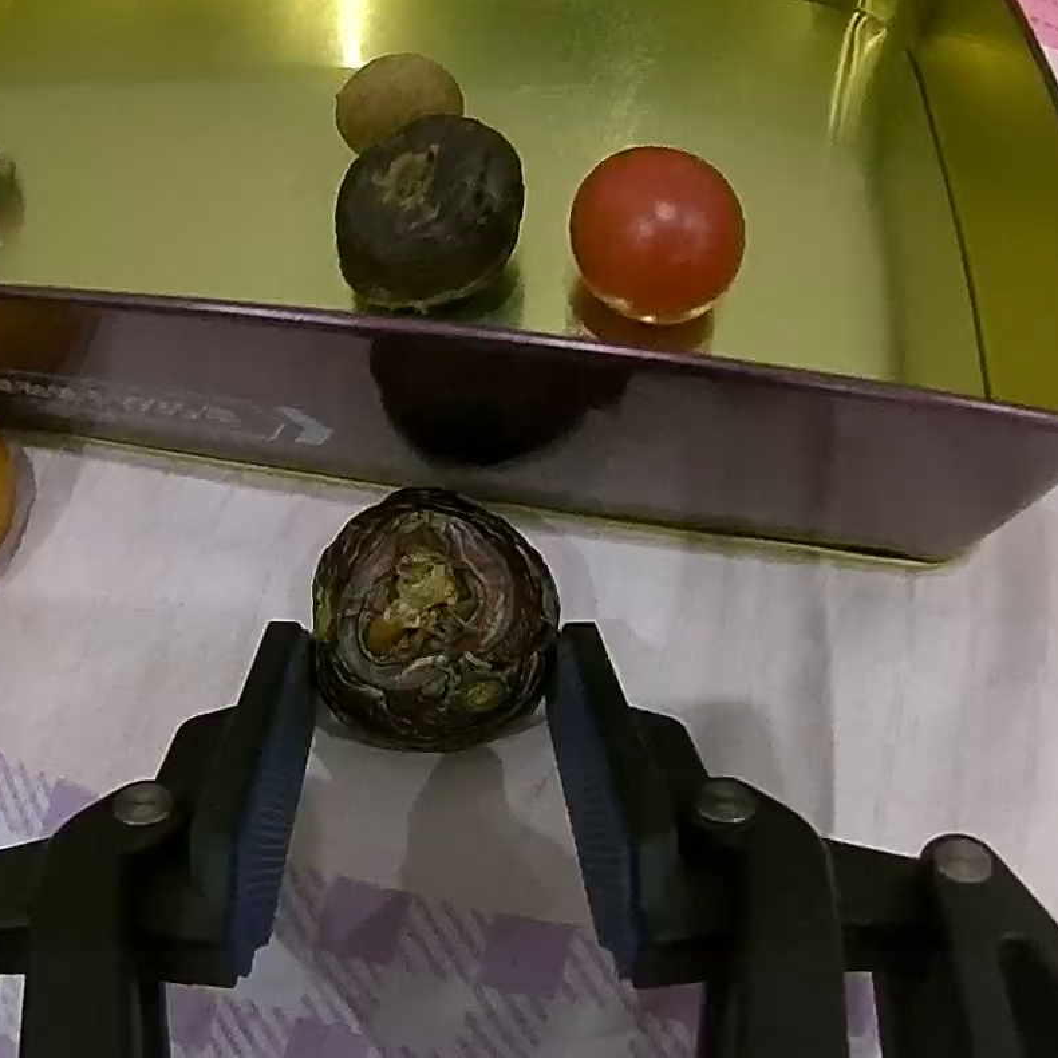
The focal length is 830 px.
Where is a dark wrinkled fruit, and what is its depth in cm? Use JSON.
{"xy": [435, 612], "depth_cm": 10.8}
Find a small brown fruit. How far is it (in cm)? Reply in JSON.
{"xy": [398, 99], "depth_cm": 15.3}
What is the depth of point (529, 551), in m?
0.12
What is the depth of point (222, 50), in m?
0.20
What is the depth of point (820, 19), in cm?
18.4
